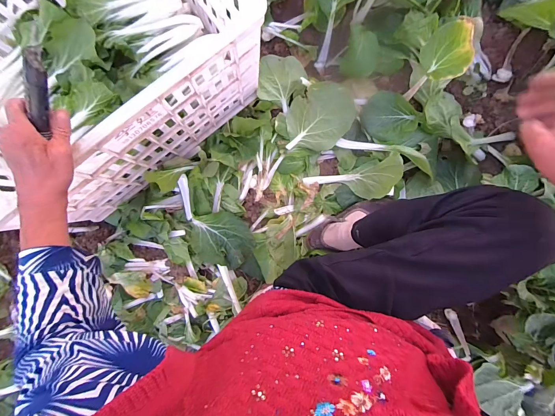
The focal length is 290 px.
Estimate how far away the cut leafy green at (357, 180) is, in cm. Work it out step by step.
Edge pixels: (305, 183), (400, 155)
True size ≈ 23.8 cm
Size in the image = √((400 − 305)² + (183 − 155)²) = 99 px
Distance from the camera = focal length × true size / size in the image = 290 × 23.8 / 99 = 69.7 cm
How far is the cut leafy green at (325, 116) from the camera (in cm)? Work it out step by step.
Edge pixels: (285, 115), (356, 115)
True size ≈ 16.7 cm
Size in the image = 356 − 285 = 71 px
Distance from the camera = focal length × true size / size in the image = 290 × 16.7 / 71 = 68.2 cm
